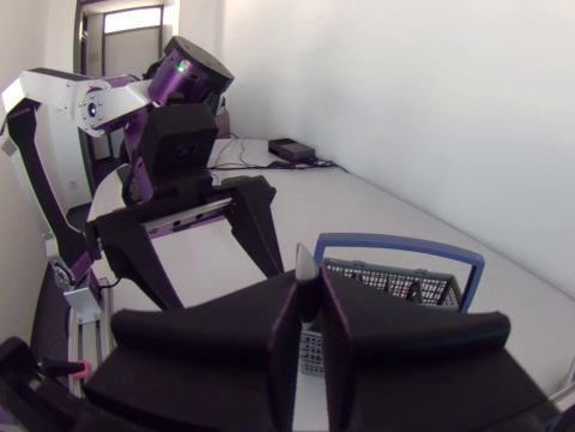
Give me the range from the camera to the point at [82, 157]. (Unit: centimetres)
223.4 cm.

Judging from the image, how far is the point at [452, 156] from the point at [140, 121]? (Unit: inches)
29.9 in.

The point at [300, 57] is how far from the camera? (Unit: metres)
1.174 m.

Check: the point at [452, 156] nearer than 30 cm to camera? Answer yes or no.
No.

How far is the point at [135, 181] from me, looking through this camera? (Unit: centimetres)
21.1 cm.

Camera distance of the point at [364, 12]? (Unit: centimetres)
76.5 cm.

